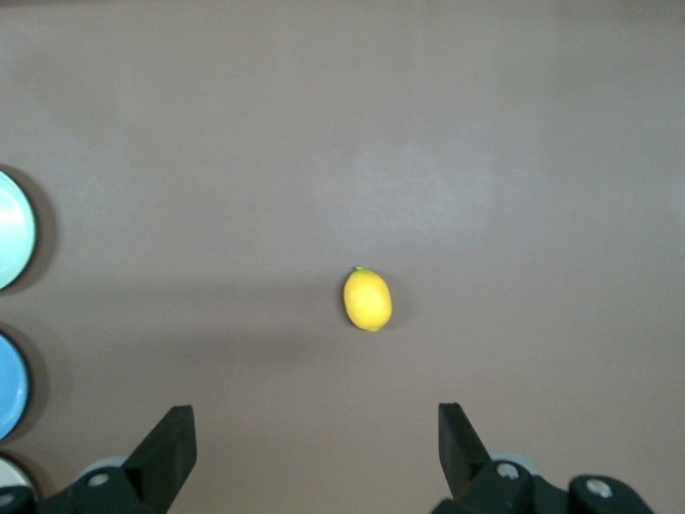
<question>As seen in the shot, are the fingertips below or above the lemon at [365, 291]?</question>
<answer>below</answer>
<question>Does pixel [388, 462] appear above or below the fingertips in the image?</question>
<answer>below</answer>
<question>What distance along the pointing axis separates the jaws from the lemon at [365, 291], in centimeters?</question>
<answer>38.6</answer>
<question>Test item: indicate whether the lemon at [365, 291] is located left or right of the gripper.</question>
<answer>right</answer>
